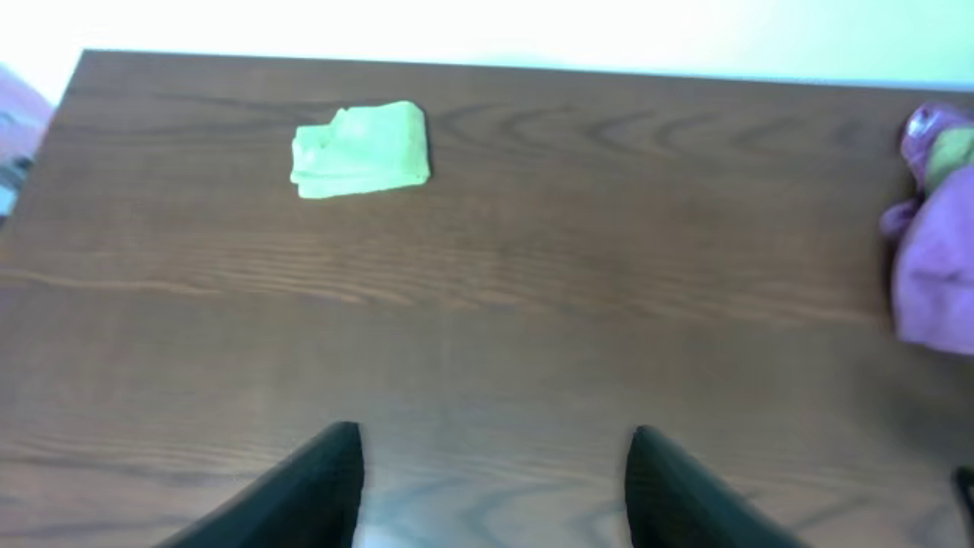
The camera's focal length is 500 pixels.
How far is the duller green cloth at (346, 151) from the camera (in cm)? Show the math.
Actual size ≈ 16.1 cm
Edges: (294, 158), (425, 141)
Size in pixels = √((425 − 294)² + (158 − 141)²) = 132 px
Depth = focal length × actual size ÷ size in pixels = 500 × 16.1 ÷ 132 = 61.0 cm
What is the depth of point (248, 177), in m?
0.627
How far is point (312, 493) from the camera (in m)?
0.074
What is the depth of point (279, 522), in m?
0.064
